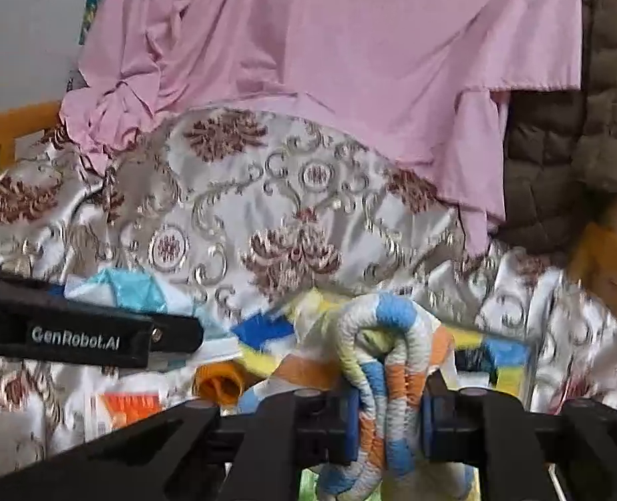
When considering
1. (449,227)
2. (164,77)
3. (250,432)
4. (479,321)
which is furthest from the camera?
(164,77)

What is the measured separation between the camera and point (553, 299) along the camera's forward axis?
67.0 cm

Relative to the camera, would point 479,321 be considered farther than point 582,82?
No

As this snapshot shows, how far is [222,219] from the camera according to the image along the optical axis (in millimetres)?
807

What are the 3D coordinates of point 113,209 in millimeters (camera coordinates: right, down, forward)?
(-338, -69, 807)

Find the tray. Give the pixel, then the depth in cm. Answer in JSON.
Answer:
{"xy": [523, 355], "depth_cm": 62.7}

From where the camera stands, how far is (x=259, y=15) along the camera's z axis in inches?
46.12

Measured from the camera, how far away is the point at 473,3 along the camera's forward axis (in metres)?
1.107

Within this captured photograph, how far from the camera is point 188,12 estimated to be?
1173 mm

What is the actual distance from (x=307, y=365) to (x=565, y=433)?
0.070m

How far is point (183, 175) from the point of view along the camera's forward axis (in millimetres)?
840

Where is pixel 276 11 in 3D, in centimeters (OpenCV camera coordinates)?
(-9.9, -59.6, 114.2)

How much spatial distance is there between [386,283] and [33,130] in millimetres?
778

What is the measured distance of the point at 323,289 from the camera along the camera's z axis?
772 mm

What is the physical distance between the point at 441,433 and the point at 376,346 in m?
0.033

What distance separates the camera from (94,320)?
0.166 m

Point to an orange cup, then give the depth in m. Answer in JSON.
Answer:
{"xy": [220, 382], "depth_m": 0.527}

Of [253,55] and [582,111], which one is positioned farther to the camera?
[253,55]

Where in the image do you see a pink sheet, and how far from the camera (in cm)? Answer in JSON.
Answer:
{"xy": [350, 9], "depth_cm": 114.5}

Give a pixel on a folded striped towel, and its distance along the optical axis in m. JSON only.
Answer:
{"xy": [386, 362], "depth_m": 0.115}
